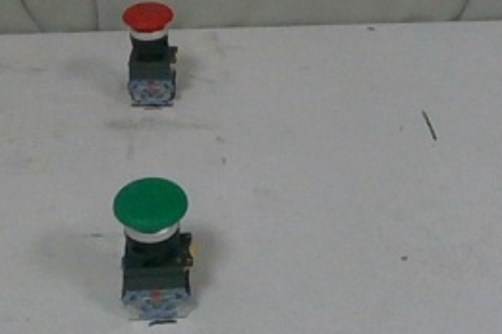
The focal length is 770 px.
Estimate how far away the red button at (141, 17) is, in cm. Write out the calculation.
Actual size ≈ 3.8 cm
Opposite edges: (122, 17), (172, 17)
Apparent size = 172 - 122 = 50 px
Depth = focal length · actual size / apparent size = 770 · 3.8 / 50 = 58.5 cm
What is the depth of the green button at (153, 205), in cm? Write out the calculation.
Actual size ≈ 3.7 cm
Opposite edges: (114, 205), (186, 205)
Apparent size = 186 - 114 = 72 px
Depth = focal length · actual size / apparent size = 770 · 3.7 / 72 = 39.6 cm
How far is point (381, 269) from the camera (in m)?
0.457
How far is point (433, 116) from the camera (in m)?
0.590
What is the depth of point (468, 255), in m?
0.464
